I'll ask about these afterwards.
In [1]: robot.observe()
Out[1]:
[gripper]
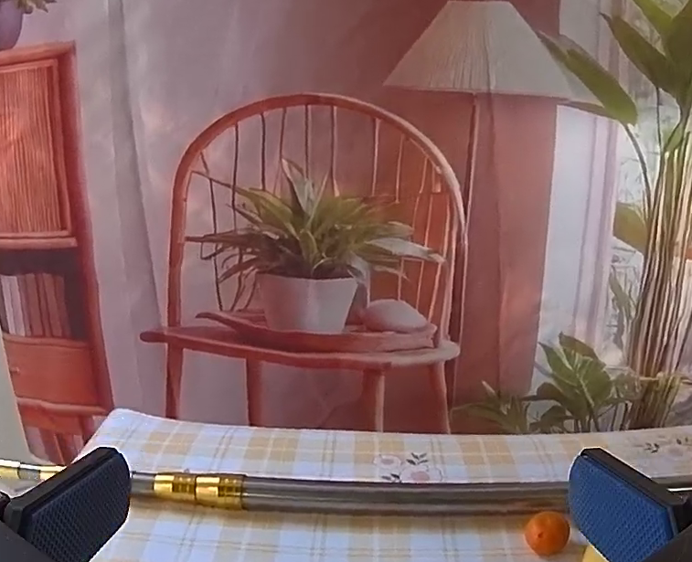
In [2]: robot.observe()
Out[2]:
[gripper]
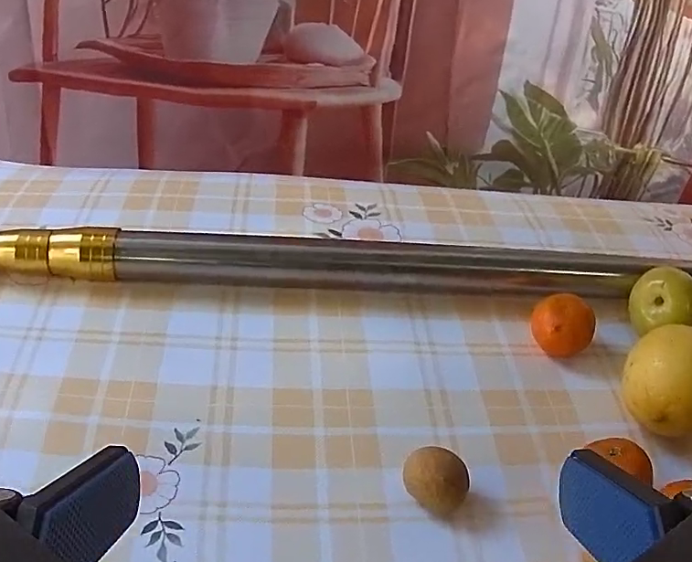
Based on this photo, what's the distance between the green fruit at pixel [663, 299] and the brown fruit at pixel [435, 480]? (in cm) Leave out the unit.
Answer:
18.3
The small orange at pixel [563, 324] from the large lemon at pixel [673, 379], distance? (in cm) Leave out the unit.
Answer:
7.2
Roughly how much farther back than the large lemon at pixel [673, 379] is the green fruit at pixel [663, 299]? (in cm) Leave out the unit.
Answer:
6.2
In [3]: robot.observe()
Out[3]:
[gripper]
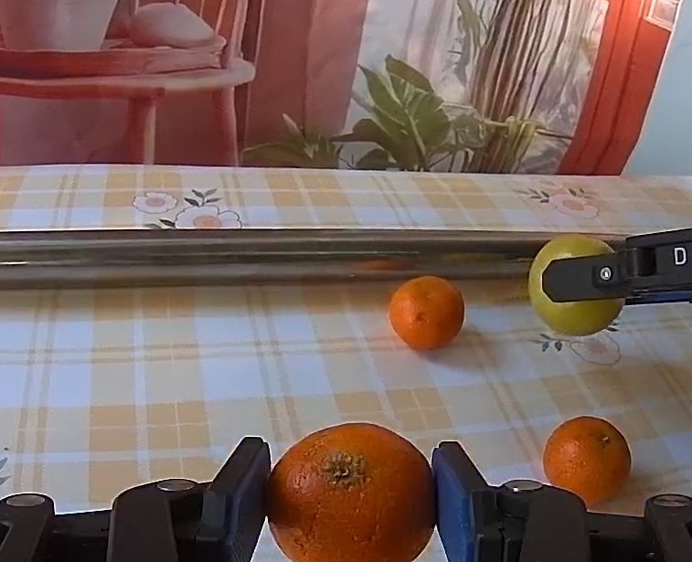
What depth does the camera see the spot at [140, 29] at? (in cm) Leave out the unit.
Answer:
65.8
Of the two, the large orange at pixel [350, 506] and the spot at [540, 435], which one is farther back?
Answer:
spot at [540, 435]
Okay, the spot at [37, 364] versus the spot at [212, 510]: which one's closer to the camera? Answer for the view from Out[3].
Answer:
spot at [212, 510]
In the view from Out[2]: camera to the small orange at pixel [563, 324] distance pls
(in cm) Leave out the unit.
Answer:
35.4
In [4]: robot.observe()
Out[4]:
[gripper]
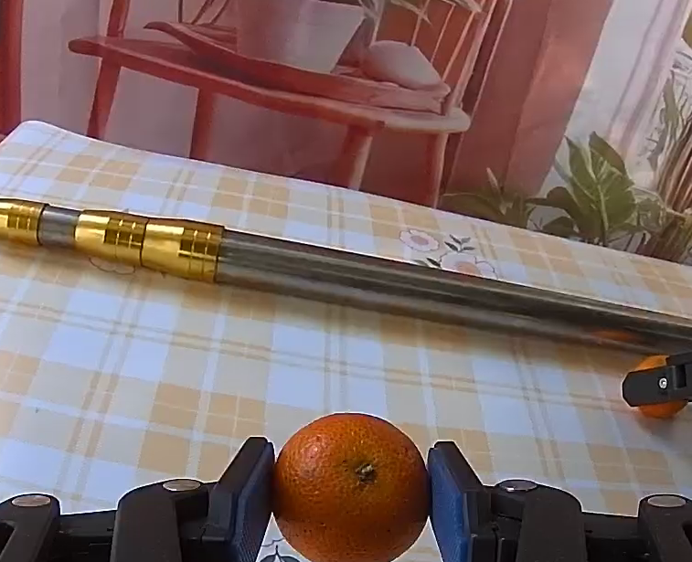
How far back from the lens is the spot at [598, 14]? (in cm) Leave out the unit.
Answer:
67.3
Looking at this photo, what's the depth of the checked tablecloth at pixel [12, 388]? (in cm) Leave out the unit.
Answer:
27.3
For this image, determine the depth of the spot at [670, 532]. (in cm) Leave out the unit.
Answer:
8.3
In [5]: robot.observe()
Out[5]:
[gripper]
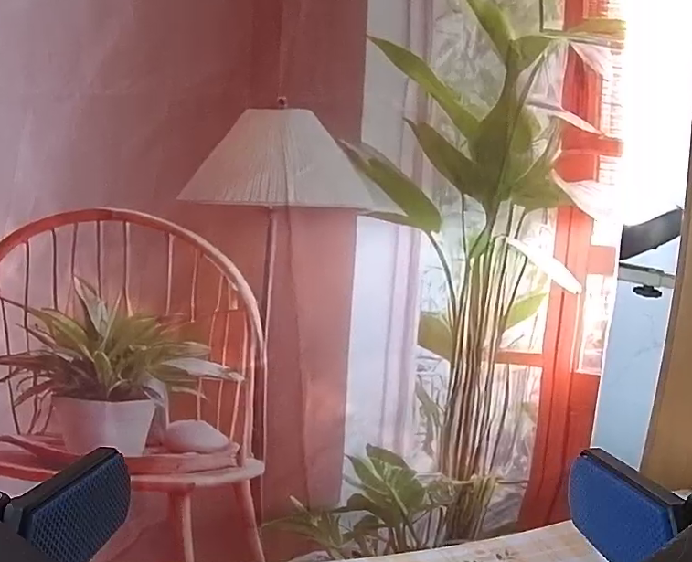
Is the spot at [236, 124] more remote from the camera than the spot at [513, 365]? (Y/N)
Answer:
N
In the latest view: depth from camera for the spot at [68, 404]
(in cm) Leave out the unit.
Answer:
84.8
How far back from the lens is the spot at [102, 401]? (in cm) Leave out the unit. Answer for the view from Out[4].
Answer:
28.1
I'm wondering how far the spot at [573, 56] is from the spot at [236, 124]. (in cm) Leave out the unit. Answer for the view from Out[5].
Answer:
46.2
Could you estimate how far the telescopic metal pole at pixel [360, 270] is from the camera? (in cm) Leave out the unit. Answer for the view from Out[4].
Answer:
36.3
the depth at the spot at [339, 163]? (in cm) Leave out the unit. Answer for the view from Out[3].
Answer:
80.8
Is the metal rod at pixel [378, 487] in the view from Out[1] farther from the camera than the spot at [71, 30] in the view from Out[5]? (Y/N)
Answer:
N
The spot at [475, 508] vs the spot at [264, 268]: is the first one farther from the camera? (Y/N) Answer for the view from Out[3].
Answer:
N
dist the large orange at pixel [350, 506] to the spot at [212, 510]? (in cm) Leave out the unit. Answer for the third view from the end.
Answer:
3.2
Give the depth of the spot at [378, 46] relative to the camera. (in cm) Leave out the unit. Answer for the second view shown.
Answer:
73.9
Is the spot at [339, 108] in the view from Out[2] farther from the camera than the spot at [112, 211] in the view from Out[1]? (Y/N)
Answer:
N
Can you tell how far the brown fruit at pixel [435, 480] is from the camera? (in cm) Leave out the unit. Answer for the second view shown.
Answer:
27.4
